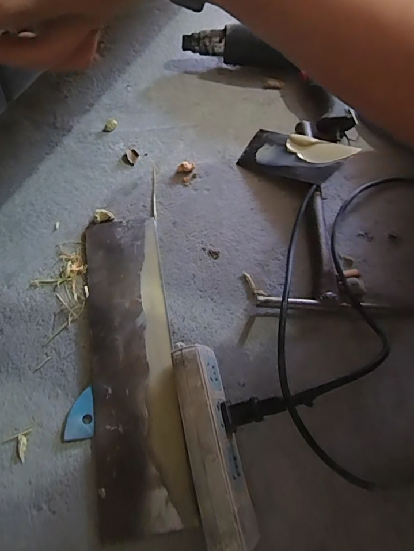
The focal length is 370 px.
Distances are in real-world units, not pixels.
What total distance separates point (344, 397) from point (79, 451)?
275mm

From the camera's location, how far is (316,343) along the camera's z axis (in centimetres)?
41.1

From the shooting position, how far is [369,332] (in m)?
0.403

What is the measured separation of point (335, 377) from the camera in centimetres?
34.6

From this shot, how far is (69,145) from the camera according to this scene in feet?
1.717

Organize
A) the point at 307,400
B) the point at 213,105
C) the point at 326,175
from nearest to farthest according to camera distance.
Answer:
the point at 307,400, the point at 326,175, the point at 213,105

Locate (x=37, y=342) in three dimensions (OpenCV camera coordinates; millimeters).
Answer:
(-191, 75, 411)

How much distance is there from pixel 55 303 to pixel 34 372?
0.080 metres

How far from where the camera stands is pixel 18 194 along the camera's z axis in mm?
488

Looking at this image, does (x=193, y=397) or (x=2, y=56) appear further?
(x=193, y=397)

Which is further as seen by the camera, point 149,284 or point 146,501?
point 149,284

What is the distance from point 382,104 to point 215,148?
1.071ft

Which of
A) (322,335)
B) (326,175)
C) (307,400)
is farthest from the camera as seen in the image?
(326,175)

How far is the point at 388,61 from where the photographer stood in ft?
0.701

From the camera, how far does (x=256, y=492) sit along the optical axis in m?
0.362

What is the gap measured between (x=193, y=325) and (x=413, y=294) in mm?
258

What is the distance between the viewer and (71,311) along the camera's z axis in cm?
42.5

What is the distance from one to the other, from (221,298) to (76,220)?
8.44 inches

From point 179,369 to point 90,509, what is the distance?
15.6cm

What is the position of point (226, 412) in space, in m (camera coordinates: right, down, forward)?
(0.018, 0.130, 0.360)

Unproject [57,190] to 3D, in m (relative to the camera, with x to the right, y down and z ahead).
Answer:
(-0.204, -0.117, 0.492)

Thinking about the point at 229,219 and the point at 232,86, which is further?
the point at 232,86

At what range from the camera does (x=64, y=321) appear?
1.379ft
